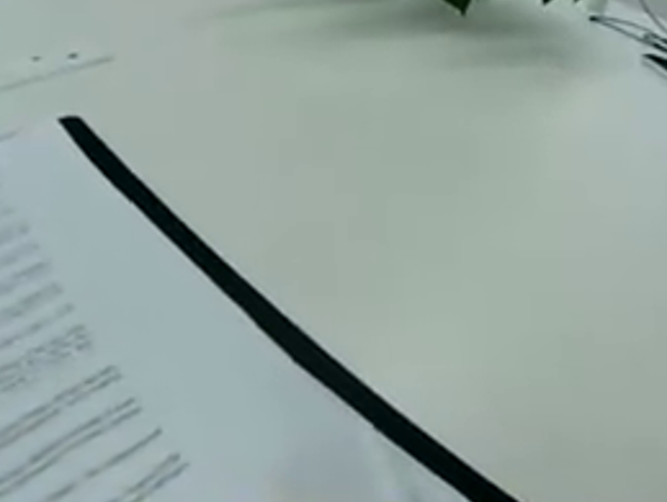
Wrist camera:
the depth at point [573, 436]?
16.1 centimeters
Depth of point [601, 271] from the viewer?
23.7 centimeters
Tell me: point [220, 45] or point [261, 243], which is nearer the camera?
Point [261, 243]
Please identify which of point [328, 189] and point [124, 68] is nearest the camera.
Point [328, 189]
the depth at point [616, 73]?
57.2 centimeters
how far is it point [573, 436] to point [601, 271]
10.5 centimeters
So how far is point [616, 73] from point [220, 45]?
46.2 centimeters
